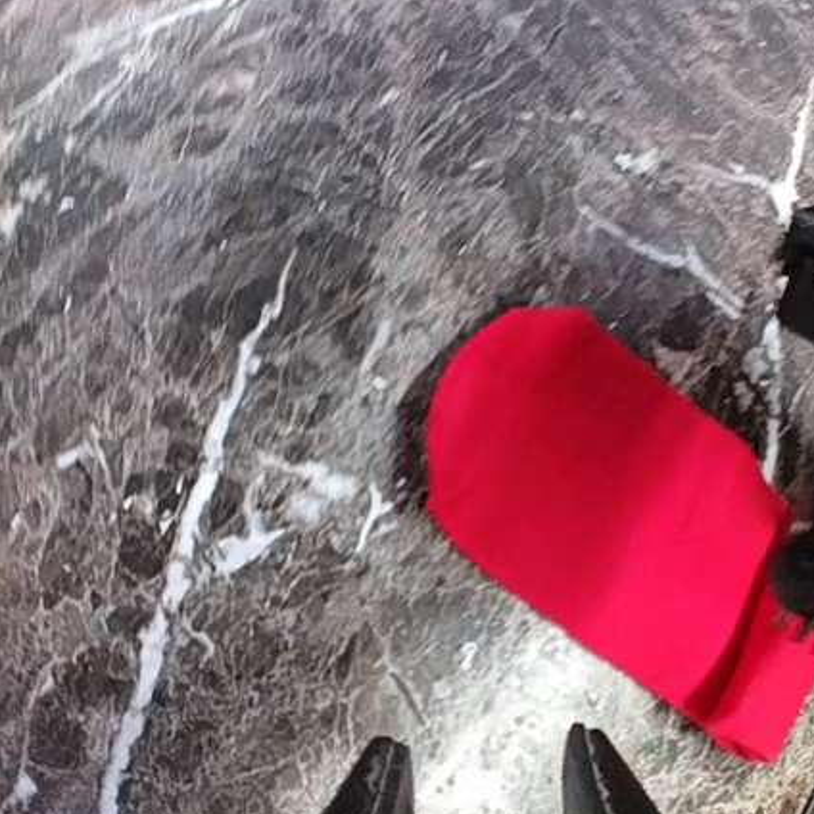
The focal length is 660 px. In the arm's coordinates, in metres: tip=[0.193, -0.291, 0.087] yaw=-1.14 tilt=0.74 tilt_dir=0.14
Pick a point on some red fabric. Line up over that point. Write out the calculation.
Red fabric: at (590, 486)
Spot straight below the gripper: (409, 691)
Offset right in the picture ≈ 0.051 m
Offset up in the picture ≈ 0.056 m
Picture right, in the arm's axes = (cos(yaw), sin(yaw)) = (cos(-1.14), sin(-1.14)) = (0.418, -0.909)
Picture up, in the arm's axes = (-sin(yaw), cos(yaw)) = (0.909, 0.418)
Move = offset right × picture right + offset up × picture up = 0.051 × (0.418, -0.909) + 0.056 × (0.909, 0.418) = (0.072, -0.023) m
Goal = tip + move = (0.193, -0.291) + (0.072, -0.023) = (0.265, -0.314) m
Length of the move = √(0.072² + (-0.023)²) = 0.076 m
Lined up already (within 0.02 m)? 0.076 ≥ 0.02, so no
